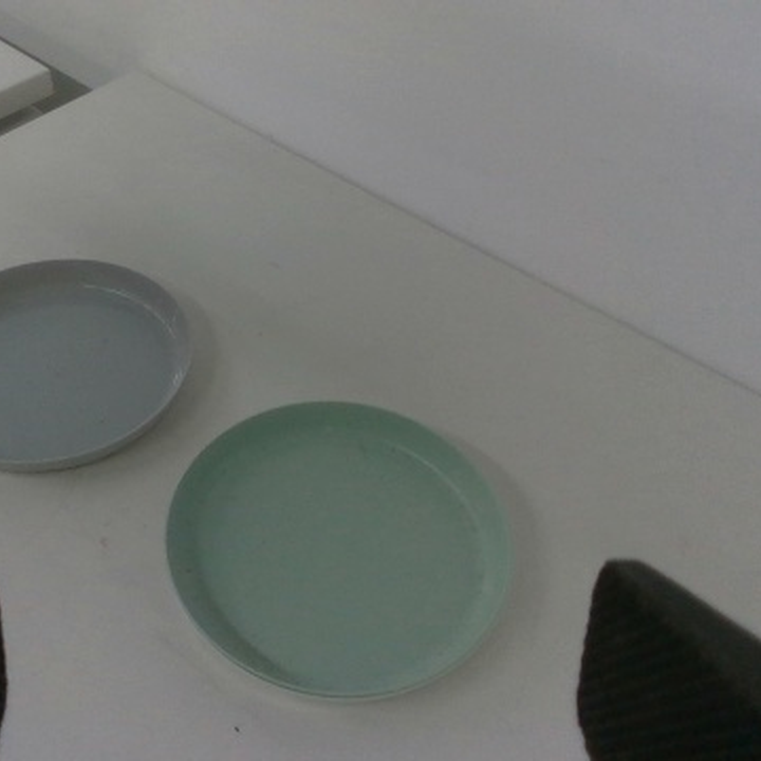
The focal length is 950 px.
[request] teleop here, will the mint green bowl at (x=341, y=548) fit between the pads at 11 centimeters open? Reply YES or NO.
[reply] NO
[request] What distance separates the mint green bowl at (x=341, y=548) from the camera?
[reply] 538 millimeters
